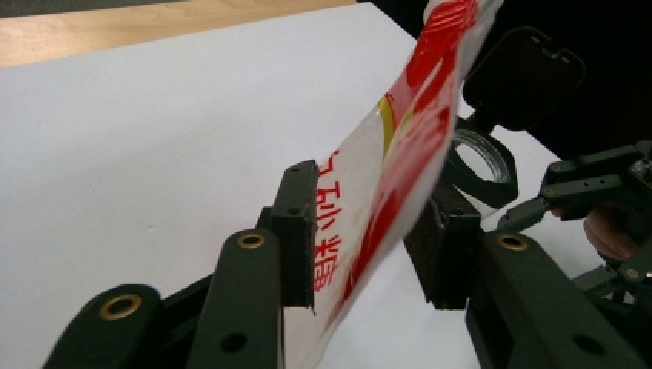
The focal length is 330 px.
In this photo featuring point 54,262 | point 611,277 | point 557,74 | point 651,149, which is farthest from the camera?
point 557,74

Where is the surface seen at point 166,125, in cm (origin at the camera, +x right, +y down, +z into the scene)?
(-12.7, -4.7, 26.6)

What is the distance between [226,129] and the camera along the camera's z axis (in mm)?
287

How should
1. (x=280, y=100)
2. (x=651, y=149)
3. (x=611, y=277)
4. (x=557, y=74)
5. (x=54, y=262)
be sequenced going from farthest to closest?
(x=280, y=100)
(x=557, y=74)
(x=651, y=149)
(x=611, y=277)
(x=54, y=262)

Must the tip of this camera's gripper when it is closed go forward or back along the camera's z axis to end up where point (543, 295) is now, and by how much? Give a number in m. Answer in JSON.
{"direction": "back", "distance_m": 0.054}

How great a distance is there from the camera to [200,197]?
241 millimetres

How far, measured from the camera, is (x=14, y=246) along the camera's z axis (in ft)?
0.594

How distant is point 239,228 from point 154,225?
0.055 metres

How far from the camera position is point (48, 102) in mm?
237

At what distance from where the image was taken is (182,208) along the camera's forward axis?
0.758 feet

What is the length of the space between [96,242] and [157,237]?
0.033 m

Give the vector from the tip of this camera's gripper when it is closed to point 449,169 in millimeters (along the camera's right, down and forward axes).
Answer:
(83, -13, 140)

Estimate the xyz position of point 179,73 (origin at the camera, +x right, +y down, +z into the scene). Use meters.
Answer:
(-0.134, -0.102, 0.302)

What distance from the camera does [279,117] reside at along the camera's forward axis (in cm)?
32.2

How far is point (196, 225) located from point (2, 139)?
13.1cm

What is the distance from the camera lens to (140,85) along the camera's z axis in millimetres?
278

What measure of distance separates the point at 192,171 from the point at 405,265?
187 mm

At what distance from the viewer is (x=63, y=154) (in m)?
0.220

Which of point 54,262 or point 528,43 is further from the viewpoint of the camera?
point 528,43

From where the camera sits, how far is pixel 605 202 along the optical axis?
242 mm

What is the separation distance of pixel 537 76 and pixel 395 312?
219 mm

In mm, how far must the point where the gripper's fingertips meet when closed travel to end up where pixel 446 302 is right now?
45

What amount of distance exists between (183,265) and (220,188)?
0.065m

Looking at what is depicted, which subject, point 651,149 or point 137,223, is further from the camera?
point 651,149

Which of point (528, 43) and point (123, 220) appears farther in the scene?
point (528, 43)

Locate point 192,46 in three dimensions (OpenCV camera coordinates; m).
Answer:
(-0.132, -0.137, 0.330)

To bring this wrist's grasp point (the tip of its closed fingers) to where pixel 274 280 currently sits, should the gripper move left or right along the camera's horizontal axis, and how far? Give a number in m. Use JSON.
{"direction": "left", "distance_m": 0.019}
